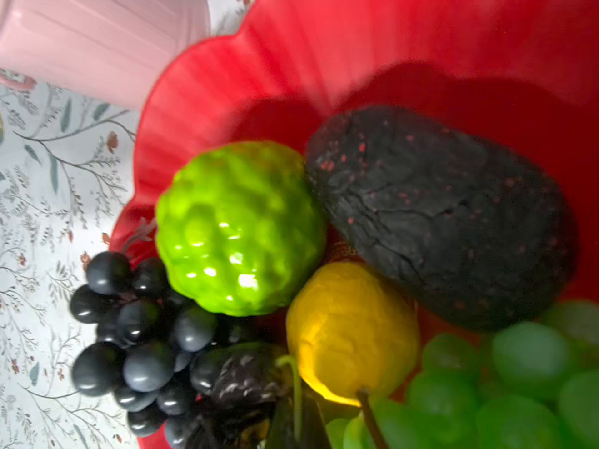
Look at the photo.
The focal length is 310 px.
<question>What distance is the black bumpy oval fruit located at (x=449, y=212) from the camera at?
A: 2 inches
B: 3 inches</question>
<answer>B</answer>
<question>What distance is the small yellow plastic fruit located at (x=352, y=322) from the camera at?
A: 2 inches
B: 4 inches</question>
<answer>B</answer>
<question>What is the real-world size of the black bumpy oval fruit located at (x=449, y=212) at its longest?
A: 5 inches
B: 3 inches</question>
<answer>B</answer>
